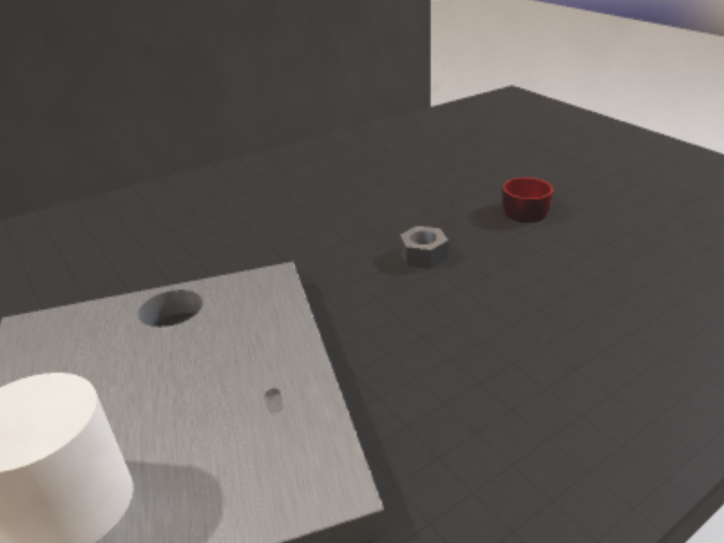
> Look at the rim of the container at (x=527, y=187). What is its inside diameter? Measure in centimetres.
3.8 cm
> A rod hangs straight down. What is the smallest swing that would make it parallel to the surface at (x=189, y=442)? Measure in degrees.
90 deg
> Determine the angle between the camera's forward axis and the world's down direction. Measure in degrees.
57 deg
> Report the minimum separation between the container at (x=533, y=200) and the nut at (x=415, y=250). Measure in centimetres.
7.3 cm
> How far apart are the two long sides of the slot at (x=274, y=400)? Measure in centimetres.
0.8 cm
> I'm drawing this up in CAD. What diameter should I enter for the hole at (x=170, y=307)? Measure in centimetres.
3.9 cm
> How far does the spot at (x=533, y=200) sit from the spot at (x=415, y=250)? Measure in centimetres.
11.5 cm
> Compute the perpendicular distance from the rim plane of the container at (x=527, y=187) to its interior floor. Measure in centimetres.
1.8 cm
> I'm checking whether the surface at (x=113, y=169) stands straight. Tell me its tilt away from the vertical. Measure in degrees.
0 deg
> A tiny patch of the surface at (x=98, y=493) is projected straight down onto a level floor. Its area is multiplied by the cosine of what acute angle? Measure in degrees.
90 deg
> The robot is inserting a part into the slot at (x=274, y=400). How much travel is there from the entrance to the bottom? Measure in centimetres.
0.4 cm
